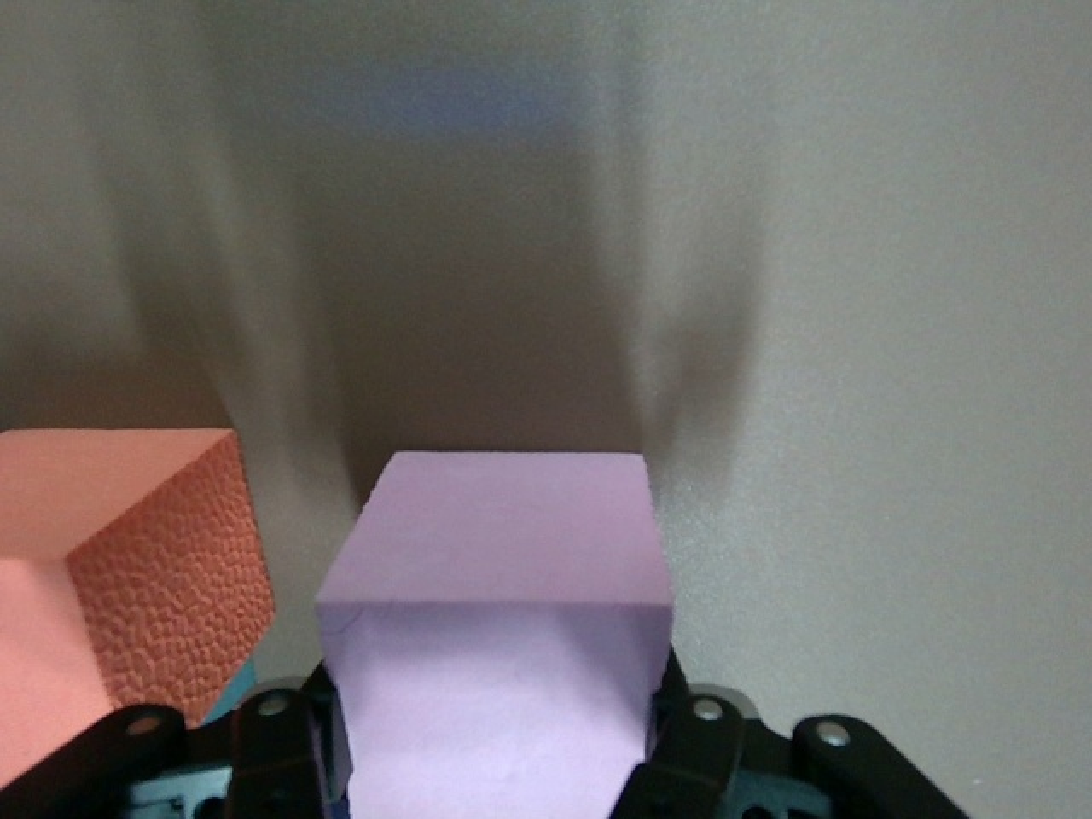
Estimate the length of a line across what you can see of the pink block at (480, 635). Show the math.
True size ≈ 6.0 cm
Edges: (323, 635), (669, 635)
Size in the image = 669 − 323 = 346 px
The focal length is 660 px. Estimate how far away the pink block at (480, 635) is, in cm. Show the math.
Depth = focal length × true size ÷ size in the image = 660 × 6.0 ÷ 346 = 11.4 cm
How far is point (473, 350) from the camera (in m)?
0.157
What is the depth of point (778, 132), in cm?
13.7
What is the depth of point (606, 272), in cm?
14.9
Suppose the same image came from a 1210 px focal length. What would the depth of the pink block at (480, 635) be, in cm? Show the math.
Depth = focal length × true size ÷ size in the image = 1210 × 6.0 ÷ 346 = 21.0 cm
